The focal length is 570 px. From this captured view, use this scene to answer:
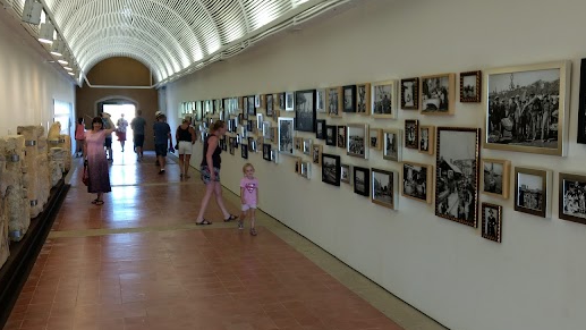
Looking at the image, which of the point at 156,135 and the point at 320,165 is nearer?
the point at 320,165

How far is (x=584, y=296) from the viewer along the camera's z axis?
4067 millimetres

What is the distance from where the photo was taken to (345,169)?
8.05 m

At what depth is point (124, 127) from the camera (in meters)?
30.2

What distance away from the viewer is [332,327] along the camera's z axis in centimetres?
589

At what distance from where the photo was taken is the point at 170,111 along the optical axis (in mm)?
30615

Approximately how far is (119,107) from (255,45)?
84.6 ft

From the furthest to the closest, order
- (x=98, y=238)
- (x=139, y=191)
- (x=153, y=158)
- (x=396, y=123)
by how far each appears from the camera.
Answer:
(x=153, y=158) → (x=139, y=191) → (x=98, y=238) → (x=396, y=123)

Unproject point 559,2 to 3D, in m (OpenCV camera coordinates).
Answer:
(1.97, -1.20, 4.22)

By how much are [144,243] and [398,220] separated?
4745 mm

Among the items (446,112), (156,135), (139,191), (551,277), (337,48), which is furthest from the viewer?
(156,135)

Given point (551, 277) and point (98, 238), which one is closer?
point (551, 277)

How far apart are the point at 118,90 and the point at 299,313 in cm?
3016

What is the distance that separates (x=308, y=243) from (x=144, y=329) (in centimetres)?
412

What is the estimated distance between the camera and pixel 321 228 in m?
9.10

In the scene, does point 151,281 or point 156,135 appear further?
point 156,135

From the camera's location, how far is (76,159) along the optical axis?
26.0 m

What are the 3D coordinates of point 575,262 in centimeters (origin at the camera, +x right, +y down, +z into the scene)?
(204, 71, 415)

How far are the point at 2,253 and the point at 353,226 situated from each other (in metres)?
4.36

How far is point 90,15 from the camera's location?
18.5 m

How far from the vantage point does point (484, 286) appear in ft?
16.9

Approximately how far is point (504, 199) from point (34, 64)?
1279 centimetres

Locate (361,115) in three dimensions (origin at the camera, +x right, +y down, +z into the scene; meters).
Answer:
(0.88, -0.65, 7.41)
